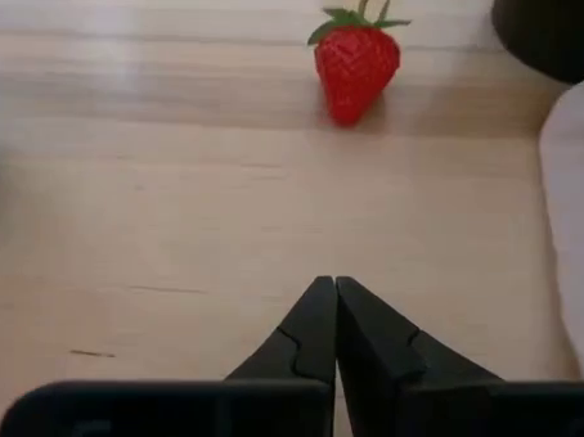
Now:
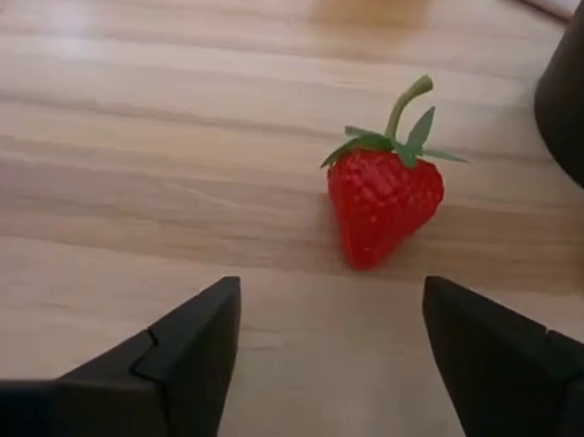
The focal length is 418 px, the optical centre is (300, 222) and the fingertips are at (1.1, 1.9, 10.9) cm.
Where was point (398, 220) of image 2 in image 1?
[364, 74]
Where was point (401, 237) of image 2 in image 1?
[371, 92]
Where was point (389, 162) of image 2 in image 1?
[354, 31]
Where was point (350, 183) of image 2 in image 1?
[327, 50]
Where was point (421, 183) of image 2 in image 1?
[379, 43]
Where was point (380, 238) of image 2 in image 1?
[353, 92]
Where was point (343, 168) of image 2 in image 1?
[322, 43]
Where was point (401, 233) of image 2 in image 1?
[370, 88]
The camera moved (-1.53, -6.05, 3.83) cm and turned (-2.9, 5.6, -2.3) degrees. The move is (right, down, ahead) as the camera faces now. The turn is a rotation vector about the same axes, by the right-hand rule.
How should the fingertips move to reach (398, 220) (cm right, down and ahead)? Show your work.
In image 1: (364, 74)
Lens distortion: small
Without the rotation = (364, 74) rotated by (2.9, -5.6, 2.3) degrees = (330, 53)
Disparity in y = 53 - 220 = -167 px
Pixels from centre = 53 - 222 = -169 px
Depth = (focal length × move down - pixels from centre × move ahead) / disparity = (418 × (-6.05) - (-169) × 3.83) / (-167) = (-2528.9 - (-647.27)) / (-167) = -1881.63 / (-167) = 11.3 cm
Right of the camera = (x - centre x) × depth / focal length = (398 - 300) × 11.3 / 418 = 2.6 cm
Down from the camera = (y - centre y) × depth / focal length = (220 - 222) × 11.3 / 418 = -0.1 cm
From the fingertips = (right, down, depth) - fingertips = (2.6, -0.1, 11.3) - (1.1, 1.9, 10.9) = (1.5, -2.0, 0.4) cm
Between the fingers? maybe
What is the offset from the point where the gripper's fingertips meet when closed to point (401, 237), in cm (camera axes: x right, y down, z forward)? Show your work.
In image 1: (371, 92)
Lens distortion: small
Without the rotation = (371, 92) rotated by (2.9, -5.6, 2.3) degrees = (336, 72)
Disparity in y = 72 - 237 = -165 px
Pixels from centre = 72 - 222 = -150 px
Depth = (focal length × move down - pixels from centre × move ahead) / disparity = (418 × (-6.05) - (-150) × 3.83) / (-165) = (-2528.9 - (-574.5)) / (-165) = -1954.4 / (-165) = 11.8 cm
Right of the camera = (x - centre x) × depth / focal length = (401 - 300) × 11.8 / 418 = 2.9 cm
Down from the camera = (y - centre y) × depth / focal length = (237 - 222) × 11.8 / 418 = 0.4 cm
From the fingertips = (right, down, depth) - fingertips = (2.9, 0.4, 11.8) - (1.1, 1.9, 10.9) = (1.8, -1.5, 0.9) cm
Between the fingers? maybe
